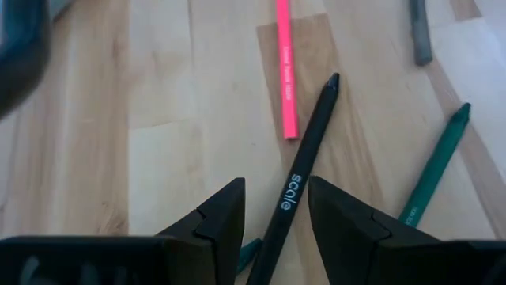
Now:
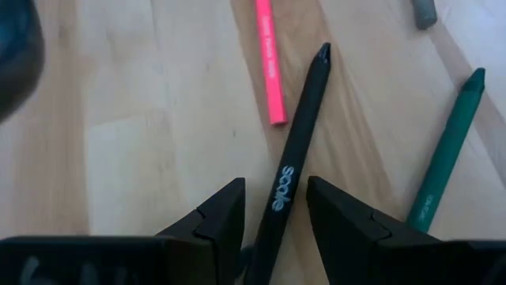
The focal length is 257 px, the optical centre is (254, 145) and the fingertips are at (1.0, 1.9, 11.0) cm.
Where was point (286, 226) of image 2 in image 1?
[291, 224]
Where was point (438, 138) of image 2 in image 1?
[426, 161]
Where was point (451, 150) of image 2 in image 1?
[437, 170]
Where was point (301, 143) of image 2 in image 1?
[309, 155]
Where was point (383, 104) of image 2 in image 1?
[381, 127]
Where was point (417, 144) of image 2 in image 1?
[408, 164]
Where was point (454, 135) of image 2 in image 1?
[440, 159]
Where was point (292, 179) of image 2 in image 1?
[300, 185]
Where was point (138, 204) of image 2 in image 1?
[169, 199]
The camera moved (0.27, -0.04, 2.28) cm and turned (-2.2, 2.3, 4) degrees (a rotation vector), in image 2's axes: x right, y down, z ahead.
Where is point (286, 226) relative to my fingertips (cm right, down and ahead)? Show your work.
Same point in image 1: (291, 224)
Lens distortion: small, but the point shifts too little to triangulate reliably
Depth by eye ≈ 10.6 cm
Right of the camera = (x − centre x) × depth / focal length = (286 − 254) × 10.6 / 257 = 1.3 cm
Down from the camera = (y − centre y) × depth / focal length = (226 − 145) × 10.6 / 257 = 3.3 cm
Offset = (right, down, depth) − fingertips = (1.3, 3.3, 10.6) − (1.0, 1.9, 11.0) = (0.3, 1.4, -0.4) cm
Between the fingers? maybe
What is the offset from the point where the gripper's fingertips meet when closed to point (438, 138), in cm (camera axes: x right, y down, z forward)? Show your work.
Same point in image 1: (426, 161)
Lens distortion: small
Without the rotation = (426, 161) rotated by (2.2, -2.3, -4) degrees = (412, 139)
Shift in x = 412 − 438 = -26 px
Pixels from centre = 412 − 254 = 158 px
Depth = (focal length × move right − pixels from centre × move ahead) / shift = (257 × 0.27 − 158 × 2.28) / (-26) = (69.39 − 360.24) / (-26) = -290.85 / (-26) = 11.2 cm
Right of the camera = (x − centre x) × depth / focal length = (438 − 254) × 11.2 / 257 = 8.0 cm
Down from the camera = (y − centre y) × depth / focal length = (138 − 145) × 11.2 / 257 = -0.3 cm
Offset = (right, down, depth) − fingertips = (8.0, -0.3, 11.2) − (1.0, 1.9, 11.0) = (7.0, -2.2, 0.2) cm
Between the fingers? no
